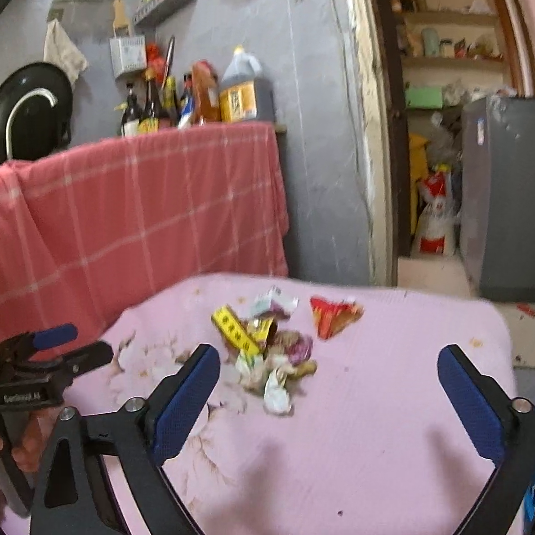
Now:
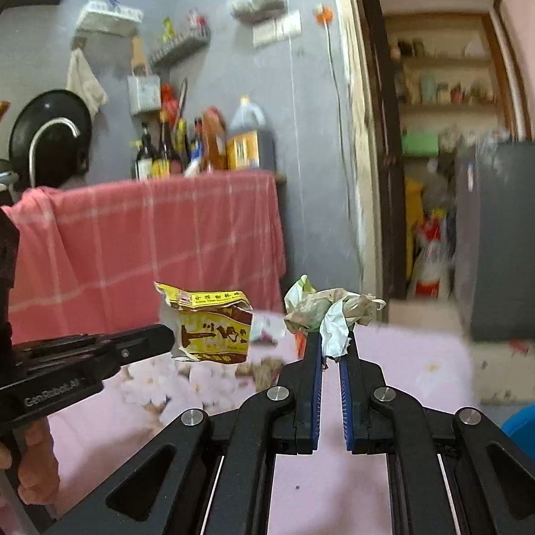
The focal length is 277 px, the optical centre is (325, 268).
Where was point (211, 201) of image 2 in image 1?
[204, 155]
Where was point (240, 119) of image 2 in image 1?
[234, 69]
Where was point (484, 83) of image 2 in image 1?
[489, 41]
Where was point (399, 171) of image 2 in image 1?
[402, 125]
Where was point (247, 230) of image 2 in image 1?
[246, 185]
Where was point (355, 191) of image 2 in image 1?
[363, 141]
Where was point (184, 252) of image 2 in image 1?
[176, 215]
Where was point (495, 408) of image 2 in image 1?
hidden
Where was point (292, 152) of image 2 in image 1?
[292, 101]
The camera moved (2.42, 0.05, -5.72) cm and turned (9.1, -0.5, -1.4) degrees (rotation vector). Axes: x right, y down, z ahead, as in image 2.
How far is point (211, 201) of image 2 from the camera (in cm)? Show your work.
Match in image 1: (204, 155)
Lens distortion: too large to triangulate
Estimated depth ≈ 50.2 cm
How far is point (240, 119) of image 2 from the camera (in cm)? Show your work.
Match in image 1: (234, 69)
Lens distortion: too large to triangulate
Estimated depth ≈ 69.1 cm
